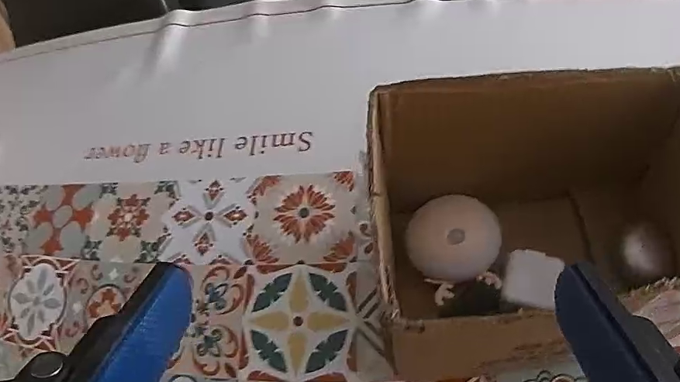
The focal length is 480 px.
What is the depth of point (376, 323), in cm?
34.3
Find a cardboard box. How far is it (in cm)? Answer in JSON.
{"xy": [574, 156], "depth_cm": 33.6}
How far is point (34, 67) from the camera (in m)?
0.613
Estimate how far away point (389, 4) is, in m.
0.600
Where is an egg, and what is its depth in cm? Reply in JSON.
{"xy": [453, 236], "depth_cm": 33.1}
